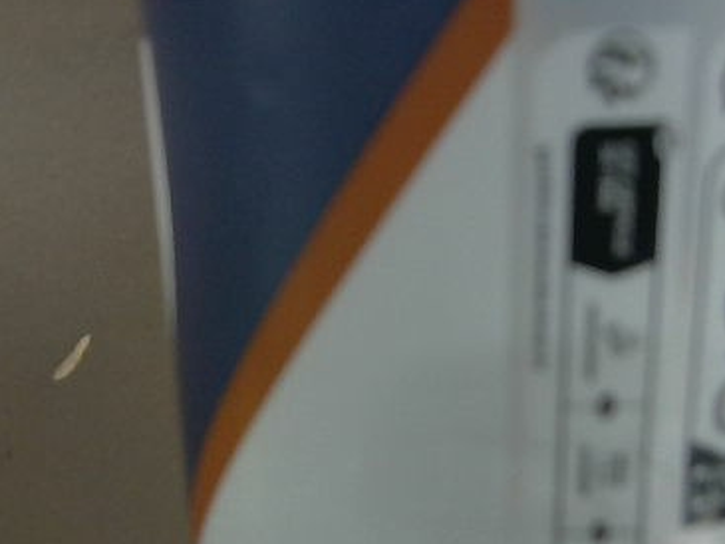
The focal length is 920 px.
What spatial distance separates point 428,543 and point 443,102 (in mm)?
56

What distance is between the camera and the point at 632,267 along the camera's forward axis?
11.4cm

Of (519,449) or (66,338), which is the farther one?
(66,338)

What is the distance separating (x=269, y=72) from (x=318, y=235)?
0.86 inches

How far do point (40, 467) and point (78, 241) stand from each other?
40 millimetres

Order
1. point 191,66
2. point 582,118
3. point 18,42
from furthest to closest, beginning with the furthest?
point 18,42, point 191,66, point 582,118

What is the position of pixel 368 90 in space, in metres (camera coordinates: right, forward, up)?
(0.001, 0.113, 0.022)

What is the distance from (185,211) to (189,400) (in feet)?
0.120

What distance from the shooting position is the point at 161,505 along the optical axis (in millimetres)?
167

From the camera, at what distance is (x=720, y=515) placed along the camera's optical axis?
0.128 m

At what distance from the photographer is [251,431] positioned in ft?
0.418

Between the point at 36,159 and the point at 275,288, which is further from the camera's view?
the point at 36,159

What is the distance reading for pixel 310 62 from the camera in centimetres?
11.6

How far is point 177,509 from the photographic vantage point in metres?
0.167

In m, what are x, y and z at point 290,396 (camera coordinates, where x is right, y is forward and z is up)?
(-0.009, 0.123, -0.016)

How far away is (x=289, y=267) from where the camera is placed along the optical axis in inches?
4.77

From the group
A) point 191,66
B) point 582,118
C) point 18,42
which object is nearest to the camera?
point 582,118

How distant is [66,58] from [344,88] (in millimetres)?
68

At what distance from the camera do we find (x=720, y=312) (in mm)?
123

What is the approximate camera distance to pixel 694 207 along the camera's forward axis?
11.8 cm

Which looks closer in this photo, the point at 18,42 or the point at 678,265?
the point at 678,265

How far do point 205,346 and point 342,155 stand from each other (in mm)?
39

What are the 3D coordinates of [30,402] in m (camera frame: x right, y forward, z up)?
(-0.057, 0.165, -0.023)
